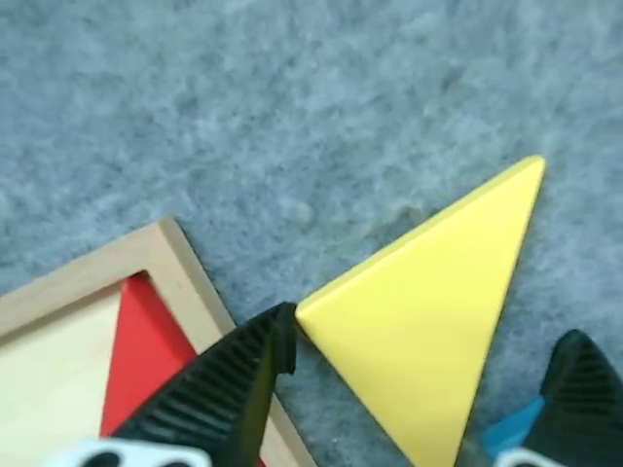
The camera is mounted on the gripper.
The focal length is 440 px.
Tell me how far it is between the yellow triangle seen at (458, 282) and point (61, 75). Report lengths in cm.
Approximately 10.9 cm
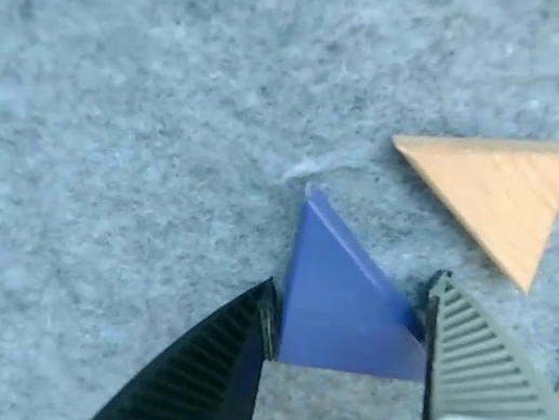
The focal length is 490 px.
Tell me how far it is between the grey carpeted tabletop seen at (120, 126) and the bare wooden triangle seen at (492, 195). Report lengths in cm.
Approximately 7.6 cm
